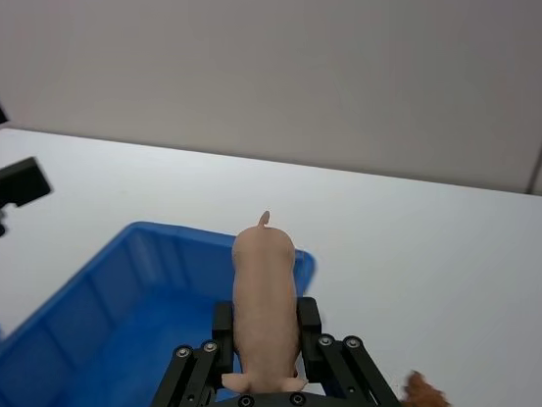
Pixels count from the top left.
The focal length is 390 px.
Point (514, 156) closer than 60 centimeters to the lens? yes
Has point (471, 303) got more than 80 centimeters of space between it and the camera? no
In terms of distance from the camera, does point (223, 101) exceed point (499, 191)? yes
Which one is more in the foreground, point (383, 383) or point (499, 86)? point (383, 383)
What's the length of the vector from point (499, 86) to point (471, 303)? around 23.3 centimeters
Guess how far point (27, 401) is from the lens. around 26.1 centimeters
